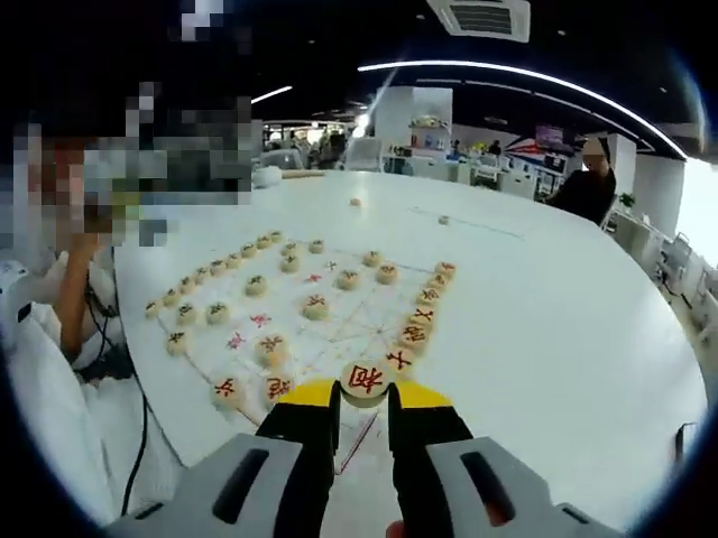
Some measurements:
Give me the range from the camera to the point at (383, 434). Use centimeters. I'd estimate 12.4 cm.
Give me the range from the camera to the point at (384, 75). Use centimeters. I'd estimate 378.4 cm.
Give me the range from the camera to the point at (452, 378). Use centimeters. I'd estimate 16.0 cm.
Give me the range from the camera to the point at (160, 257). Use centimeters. I'd estimate 34.7 cm.
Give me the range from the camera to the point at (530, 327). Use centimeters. I'd estimate 19.9 cm.
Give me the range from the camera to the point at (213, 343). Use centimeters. I'd estimate 18.4 cm.
